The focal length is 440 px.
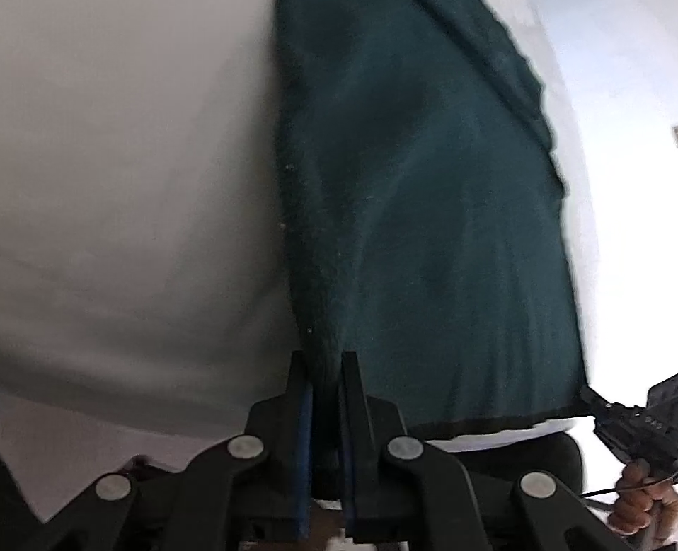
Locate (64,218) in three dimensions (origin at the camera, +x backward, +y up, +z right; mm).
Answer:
(-103, 15, -77)

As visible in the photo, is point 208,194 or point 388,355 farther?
point 388,355

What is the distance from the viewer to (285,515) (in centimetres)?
6.7

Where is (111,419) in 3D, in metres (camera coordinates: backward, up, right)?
(-0.113, -0.045, -0.068)

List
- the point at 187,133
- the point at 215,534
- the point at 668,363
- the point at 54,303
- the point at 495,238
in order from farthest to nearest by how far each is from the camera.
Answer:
the point at 668,363 → the point at 495,238 → the point at 187,133 → the point at 54,303 → the point at 215,534

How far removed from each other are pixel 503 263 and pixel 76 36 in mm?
296

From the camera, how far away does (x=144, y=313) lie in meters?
0.12

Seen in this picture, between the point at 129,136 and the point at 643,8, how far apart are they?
2.33 metres

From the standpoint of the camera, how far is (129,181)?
12.0cm

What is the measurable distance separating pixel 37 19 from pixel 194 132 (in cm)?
7.1

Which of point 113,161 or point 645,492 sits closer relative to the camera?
point 113,161

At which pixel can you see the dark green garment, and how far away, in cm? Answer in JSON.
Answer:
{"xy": [413, 157], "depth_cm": 23.7}

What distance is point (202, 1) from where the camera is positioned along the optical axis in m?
0.15

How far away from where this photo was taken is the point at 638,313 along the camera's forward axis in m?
1.33

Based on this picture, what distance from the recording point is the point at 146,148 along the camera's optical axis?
0.412 ft

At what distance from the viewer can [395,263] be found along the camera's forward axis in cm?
21.2

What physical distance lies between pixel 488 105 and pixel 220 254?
0.33m

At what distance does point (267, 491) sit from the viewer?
7.3cm
